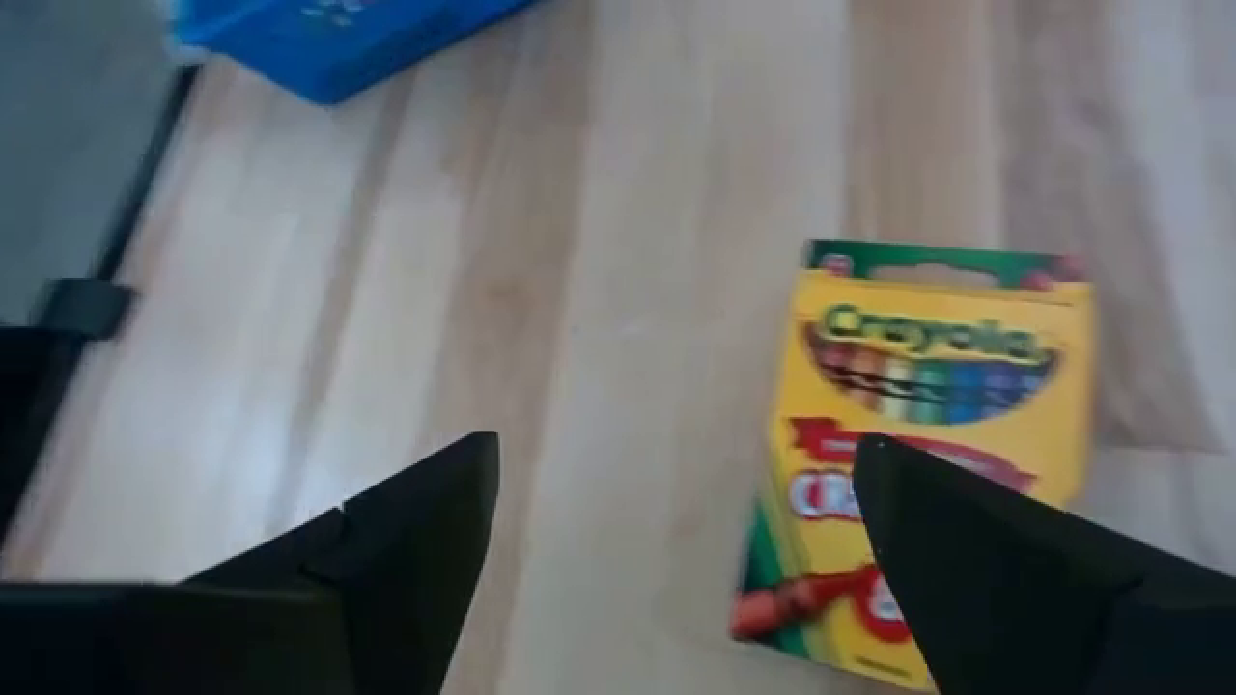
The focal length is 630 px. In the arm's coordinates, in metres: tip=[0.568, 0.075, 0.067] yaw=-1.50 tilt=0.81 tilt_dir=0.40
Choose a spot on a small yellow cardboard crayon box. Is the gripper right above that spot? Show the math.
Small yellow cardboard crayon box: pixel (951, 367)
Going straight down, the gripper lands at: (740, 515)
Error right in the picture ≈ 0.056 m
Error up in the picture ≈ 0.031 m
Picture right, in the arm's axes = (cos(yaw), sin(yaw)) = (cos(-1.50), sin(-1.50)) = (0.071, -0.997)
Picture up, in the arm's axes = (-sin(yaw), cos(yaw)) = (0.997, 0.071)
Move = error right × picture right + error up × picture up = 0.056 × (0.071, -0.997) + 0.031 × (0.997, 0.071) = (0.035, -0.054) m
Goal = tip + move = (0.568, 0.075) + (0.035, -0.054) = (0.603, 0.021) m
Distance to move = √(0.035² + (-0.054)²) = 0.064 m
Lined up (within 0.02 m)? 0.064 ≥ 0.02, so no
